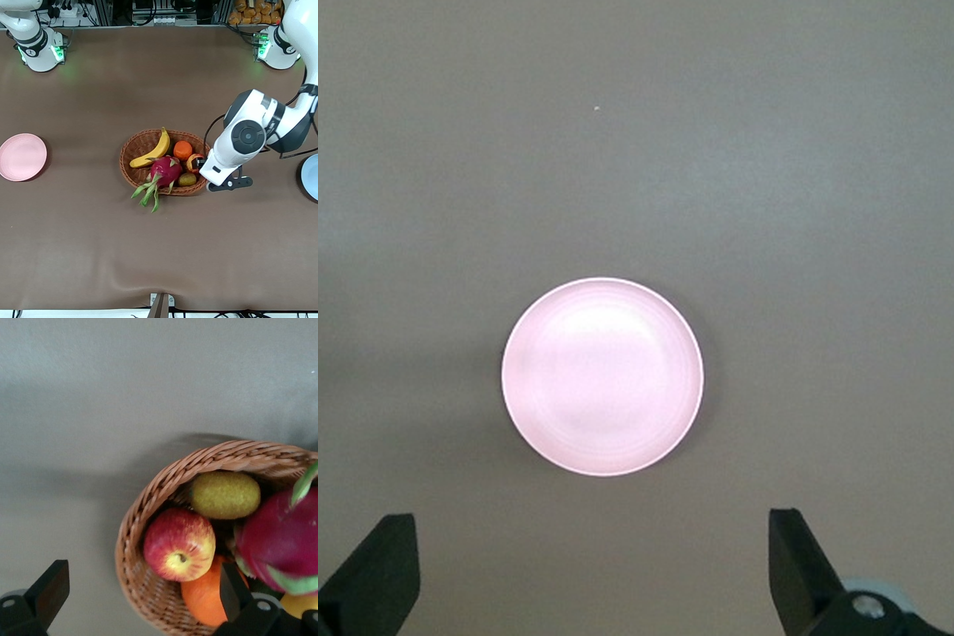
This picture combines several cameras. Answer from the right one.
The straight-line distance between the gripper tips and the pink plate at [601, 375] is 43 cm.
